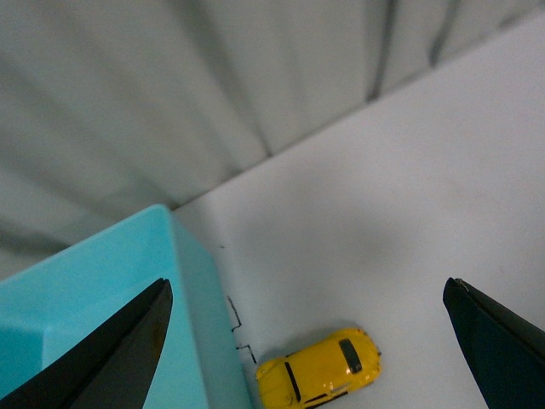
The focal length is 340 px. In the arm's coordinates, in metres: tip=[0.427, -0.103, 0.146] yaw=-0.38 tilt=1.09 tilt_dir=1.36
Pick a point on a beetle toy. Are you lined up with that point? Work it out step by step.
Beetle toy: at (318, 368)
Where the gripper would land if lowered straight down: (354, 362)
Offset right in the picture ≈ -0.027 m
Offset up in the picture ≈ -0.005 m
Picture right, in the arm's axes = (cos(yaw), sin(yaw)) = (cos(-0.38), sin(-0.38)) = (0.929, -0.371)
Picture up, in the arm's axes = (-sin(yaw), cos(yaw)) = (0.371, 0.929)
Move = offset right × picture right + offset up × picture up = -0.027 × (0.929, -0.371) + (-0.005) × (0.371, 0.929) = (-0.027, 0.005) m
Target = tip + move = (0.427, -0.103) + (-0.027, 0.005) = (0.400, -0.098) m
Distance to move = √((-0.027)² + 0.005²) = 0.027 m
Lined up (within 0.02 m)? 0.027 ≥ 0.02, so no
